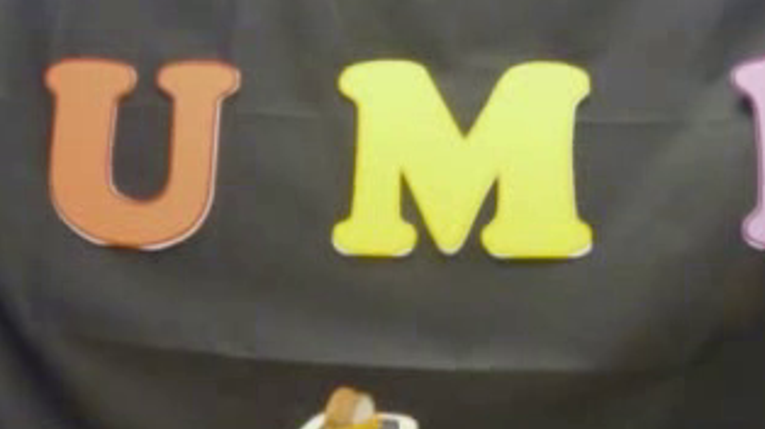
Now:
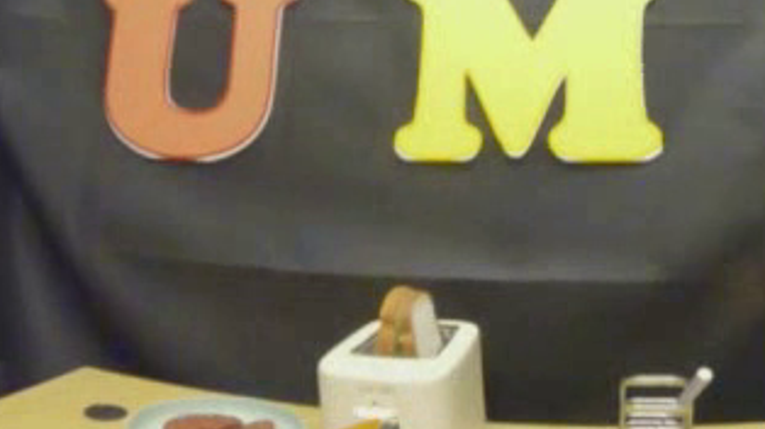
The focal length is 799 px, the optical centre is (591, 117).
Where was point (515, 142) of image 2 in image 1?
[449, 238]
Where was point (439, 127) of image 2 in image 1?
[375, 223]
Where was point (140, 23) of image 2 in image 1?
[81, 109]
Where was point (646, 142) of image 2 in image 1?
[576, 239]
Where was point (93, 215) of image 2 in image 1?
[43, 296]
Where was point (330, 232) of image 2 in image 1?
[272, 320]
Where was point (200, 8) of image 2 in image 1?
[140, 97]
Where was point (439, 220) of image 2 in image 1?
[377, 310]
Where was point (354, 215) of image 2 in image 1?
[295, 304]
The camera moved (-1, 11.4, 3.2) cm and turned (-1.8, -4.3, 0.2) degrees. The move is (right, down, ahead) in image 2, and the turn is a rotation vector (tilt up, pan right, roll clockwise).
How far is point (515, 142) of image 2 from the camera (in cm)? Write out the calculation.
Same point in image 1: (449, 238)
Lens distortion: too large to triangulate
Depth by eye ≈ 100.6 cm
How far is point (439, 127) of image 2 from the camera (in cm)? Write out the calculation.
Same point in image 1: (375, 223)
Lens distortion: too large to triangulate
Depth by eye ≈ 101.4 cm
